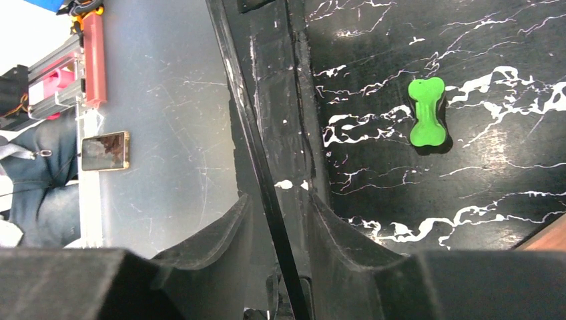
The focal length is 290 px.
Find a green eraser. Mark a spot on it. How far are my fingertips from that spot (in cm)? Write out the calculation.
Where the fingertips would meet: at (268, 197), depth ≈ 14.9 cm
Green eraser: at (429, 133), depth ≈ 31.0 cm
Ahead = object depth - fingertip depth = 31.0 - 14.9 = 16.1 cm
Right of the fingertips ≈ 16.5 cm
Down from the fingertips ≈ -4.9 cm
Total distance = √(ahead² + right² + down²) = √(16.1² + 16.5² + (-4.9)²) = 23.6 cm
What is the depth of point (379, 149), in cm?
35.4
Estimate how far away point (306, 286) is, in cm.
38.7
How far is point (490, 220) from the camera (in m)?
0.297
